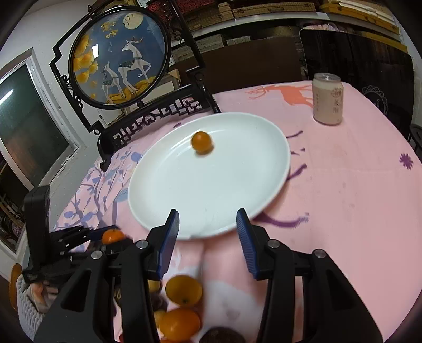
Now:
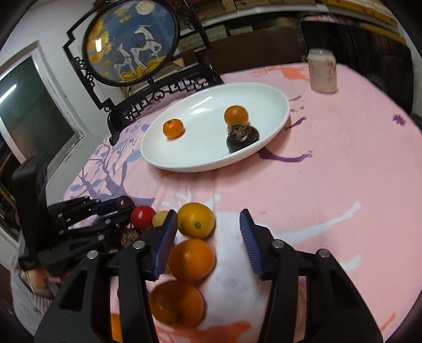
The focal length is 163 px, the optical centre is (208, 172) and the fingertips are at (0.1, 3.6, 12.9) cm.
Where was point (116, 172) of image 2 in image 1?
[107, 210]
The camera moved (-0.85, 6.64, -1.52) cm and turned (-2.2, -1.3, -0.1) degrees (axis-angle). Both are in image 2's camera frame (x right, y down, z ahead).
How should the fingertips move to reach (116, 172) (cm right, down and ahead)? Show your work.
Same point in image 1: (107, 210)
Lens distortion: too large to triangulate
Depth ≈ 29.9 cm
Right of the camera ≈ -19.1 cm
Down from the camera ≈ -0.1 cm
Offset = (right, down, depth) − fingertips = (-19.1, -0.1, 29.9) − (0.1, 3.6, 12.9) = (-19.2, -3.7, 17.0) cm
Between the fingers? no
